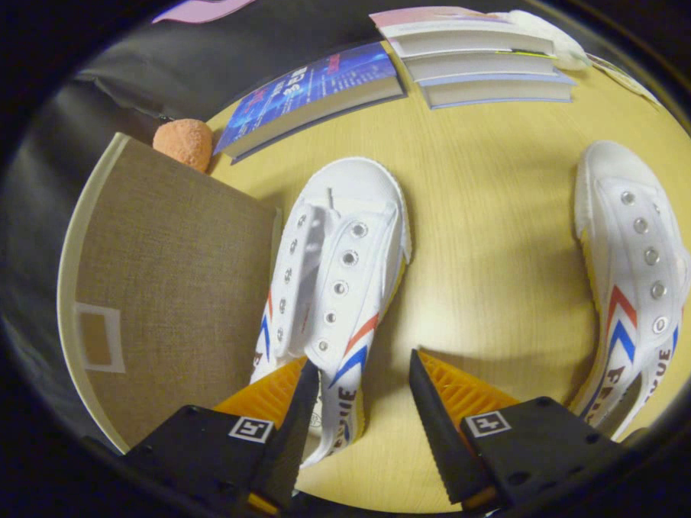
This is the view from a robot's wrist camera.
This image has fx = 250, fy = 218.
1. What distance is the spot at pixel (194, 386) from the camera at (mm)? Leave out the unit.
126
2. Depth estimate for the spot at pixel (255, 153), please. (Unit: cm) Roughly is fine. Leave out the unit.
30
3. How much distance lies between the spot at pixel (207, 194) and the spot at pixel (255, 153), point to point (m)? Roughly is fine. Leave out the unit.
0.18
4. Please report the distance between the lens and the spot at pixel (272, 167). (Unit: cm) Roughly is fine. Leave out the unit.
27
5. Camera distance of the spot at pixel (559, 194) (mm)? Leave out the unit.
124
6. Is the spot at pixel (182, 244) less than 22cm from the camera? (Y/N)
Y
